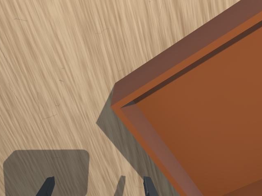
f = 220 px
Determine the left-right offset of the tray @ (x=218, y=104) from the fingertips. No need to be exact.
right: 10 centimeters
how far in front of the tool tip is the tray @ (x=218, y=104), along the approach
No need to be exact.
4 centimeters
